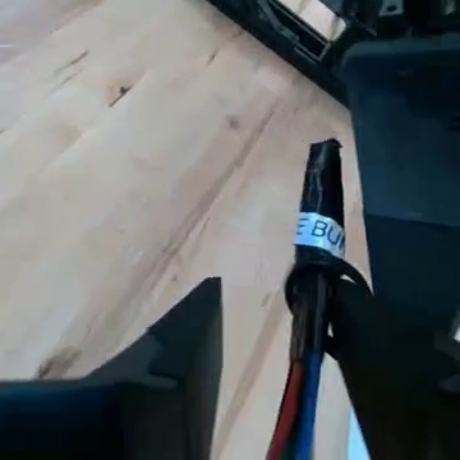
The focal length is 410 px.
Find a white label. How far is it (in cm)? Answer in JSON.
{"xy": [318, 235], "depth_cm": 11.1}
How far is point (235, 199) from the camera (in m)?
0.391
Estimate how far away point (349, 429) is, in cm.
33.2
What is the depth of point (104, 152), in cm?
35.1
